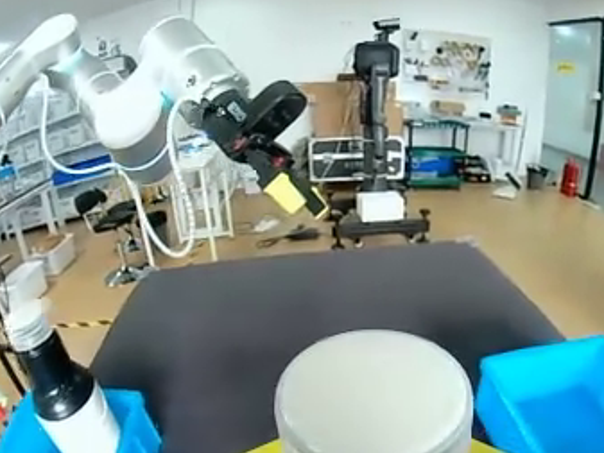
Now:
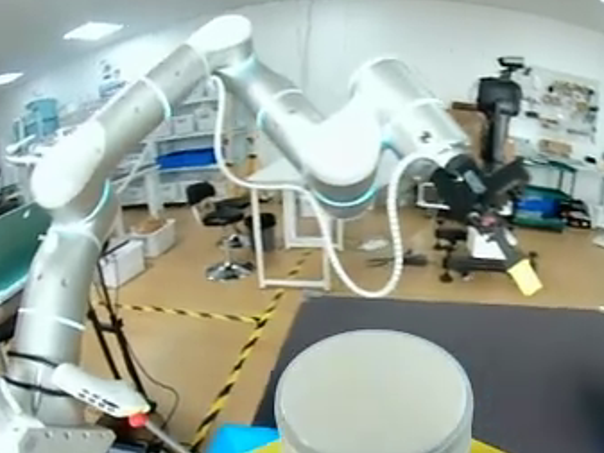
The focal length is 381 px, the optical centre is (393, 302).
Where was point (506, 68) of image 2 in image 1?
[382, 31]
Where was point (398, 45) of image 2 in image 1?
[280, 26]
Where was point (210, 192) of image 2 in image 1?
[101, 199]
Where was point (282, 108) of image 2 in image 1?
[93, 90]
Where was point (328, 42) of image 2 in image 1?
[210, 31]
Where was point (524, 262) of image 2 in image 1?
[280, 176]
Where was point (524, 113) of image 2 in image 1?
[411, 77]
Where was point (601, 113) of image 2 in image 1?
[493, 69]
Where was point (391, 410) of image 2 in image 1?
moved
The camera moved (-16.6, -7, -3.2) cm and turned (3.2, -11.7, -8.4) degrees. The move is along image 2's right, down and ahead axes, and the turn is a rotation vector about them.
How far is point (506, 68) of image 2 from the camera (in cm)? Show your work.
Match in image 1: (382, 31)
Lens distortion: too large to triangulate
Depth ≈ 212.4 cm
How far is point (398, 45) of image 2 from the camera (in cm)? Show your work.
Match in image 1: (280, 26)
Lens distortion: too large to triangulate
Depth ≈ 351.2 cm
